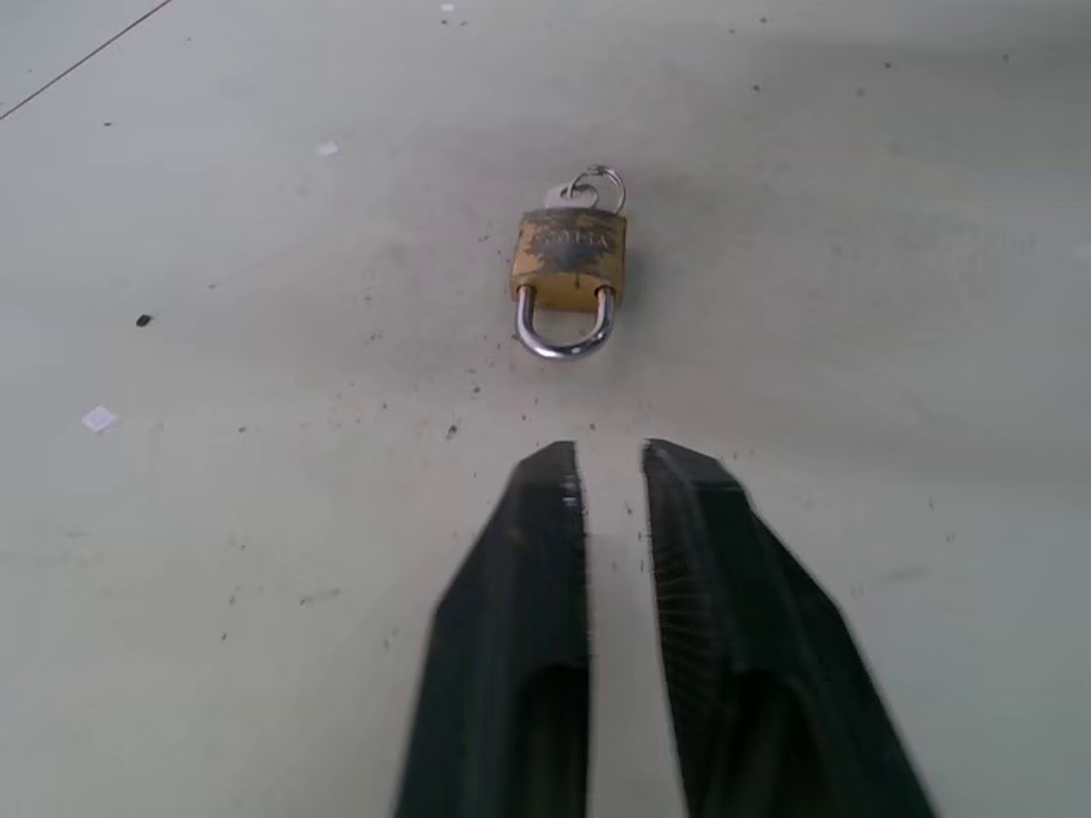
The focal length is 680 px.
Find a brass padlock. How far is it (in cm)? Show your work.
Pixel: (570, 251)
Opposite edges: (514, 259), (623, 264)
Apparent span = sqrt((623 - 514)**2 + (264 - 259)**2) = 109 px
True span ~ 2.3 cm
Depth = focal length * true span / apparent span = 680 * 2.3 / 109 = 14.3 cm
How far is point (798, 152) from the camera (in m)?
0.178
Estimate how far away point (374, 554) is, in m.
0.112
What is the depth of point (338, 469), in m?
0.122
